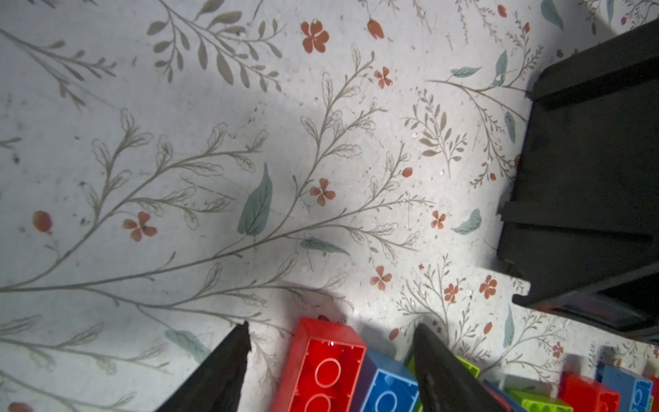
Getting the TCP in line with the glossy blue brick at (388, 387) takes 1 inch to the right and 2 inches down.
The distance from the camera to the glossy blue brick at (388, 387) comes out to 5 inches.
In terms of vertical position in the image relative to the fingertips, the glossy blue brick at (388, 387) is further down.
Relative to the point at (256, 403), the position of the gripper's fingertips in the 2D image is higher.
